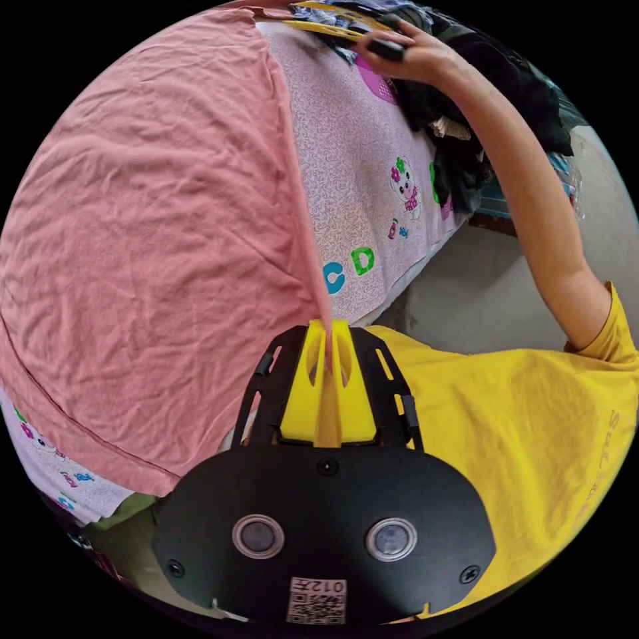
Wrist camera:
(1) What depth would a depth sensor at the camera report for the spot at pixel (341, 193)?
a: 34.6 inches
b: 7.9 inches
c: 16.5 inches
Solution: b: 7.9 inches
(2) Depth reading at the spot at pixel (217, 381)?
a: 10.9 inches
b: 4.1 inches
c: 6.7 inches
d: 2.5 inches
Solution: c: 6.7 inches
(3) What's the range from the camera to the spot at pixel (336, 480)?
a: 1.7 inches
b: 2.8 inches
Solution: a: 1.7 inches
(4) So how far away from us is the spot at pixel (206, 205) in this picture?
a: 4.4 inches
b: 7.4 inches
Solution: a: 4.4 inches
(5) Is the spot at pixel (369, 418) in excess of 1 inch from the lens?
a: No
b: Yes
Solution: b: Yes
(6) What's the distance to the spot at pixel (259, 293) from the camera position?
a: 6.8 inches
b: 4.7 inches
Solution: a: 6.8 inches
